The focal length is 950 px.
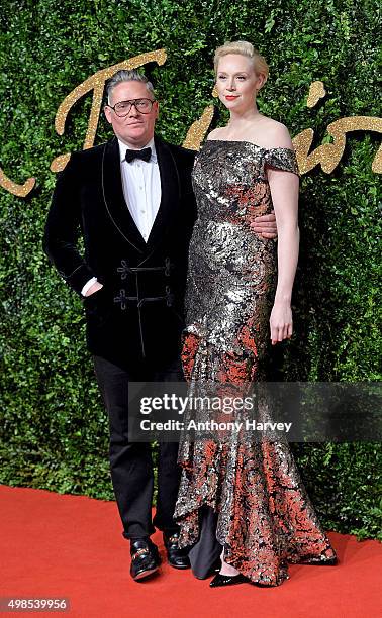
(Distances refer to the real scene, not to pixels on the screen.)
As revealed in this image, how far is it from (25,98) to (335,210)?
5.78 ft

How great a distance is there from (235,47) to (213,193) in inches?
21.5

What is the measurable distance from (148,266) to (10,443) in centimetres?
182

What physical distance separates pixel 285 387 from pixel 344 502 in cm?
57

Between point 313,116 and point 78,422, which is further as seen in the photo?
point 78,422

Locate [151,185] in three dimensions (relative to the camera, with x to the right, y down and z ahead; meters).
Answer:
(-0.16, -0.49, 3.75)

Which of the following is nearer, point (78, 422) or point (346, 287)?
point (346, 287)

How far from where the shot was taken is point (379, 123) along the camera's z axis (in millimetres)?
3898

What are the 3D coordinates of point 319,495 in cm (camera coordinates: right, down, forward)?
(58, 84, 425)

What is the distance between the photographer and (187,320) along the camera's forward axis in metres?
3.76

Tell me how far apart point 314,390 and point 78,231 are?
1.42m

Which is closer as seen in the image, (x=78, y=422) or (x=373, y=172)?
(x=373, y=172)

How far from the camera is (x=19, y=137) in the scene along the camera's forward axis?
4832 mm

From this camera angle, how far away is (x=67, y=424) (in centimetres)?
486

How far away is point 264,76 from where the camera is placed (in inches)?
141

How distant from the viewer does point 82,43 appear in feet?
15.0

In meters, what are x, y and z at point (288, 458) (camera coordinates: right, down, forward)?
(0.39, 0.59, 3.75)

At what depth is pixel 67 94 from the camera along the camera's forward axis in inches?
183

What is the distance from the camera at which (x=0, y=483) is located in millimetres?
5117

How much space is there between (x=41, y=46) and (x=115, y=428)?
2.04 metres

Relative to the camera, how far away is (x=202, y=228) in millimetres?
3641
